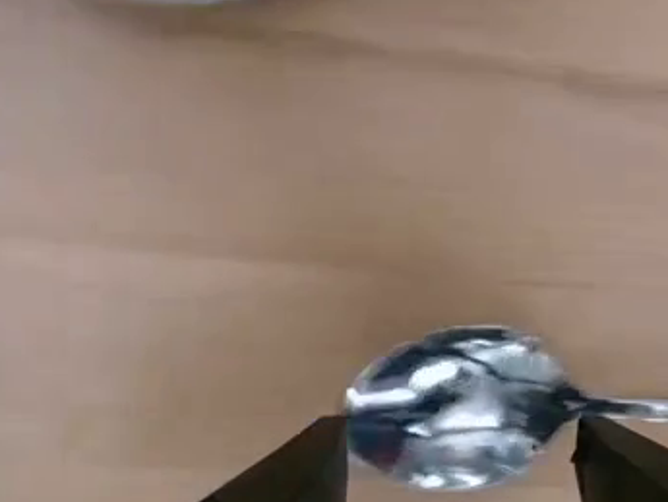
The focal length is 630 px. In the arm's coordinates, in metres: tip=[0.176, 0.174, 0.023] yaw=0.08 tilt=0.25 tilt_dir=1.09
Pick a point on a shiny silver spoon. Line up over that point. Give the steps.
Shiny silver spoon: pixel (455, 406)
Going straight down, the gripper lands at: (456, 429)
Offset right in the image ≈ 0.000 m
Offset up in the image ≈ 0.005 m
Image right, in the arm's axes = (cos(yaw), sin(yaw)) = (cos(0.08), sin(0.08)) = (0.997, 0.080)
Image up, in the arm's axes = (-sin(yaw), cos(yaw)) = (-0.080, 0.997)
Move = offset right * image right + offset up * image up = 0.000 * (0.997, 0.080) + 0.005 * (-0.080, 0.997) = (0.000, 0.005) m
Goal = tip + move = (0.176, 0.174) + (0.000, 0.005) = (0.176, 0.179) m
Distance to move = sqrt(0.000^2 + 0.005^2) = 0.005 m
Lined up already (within 0.02 m)? 0.005 < 0.02, so yes
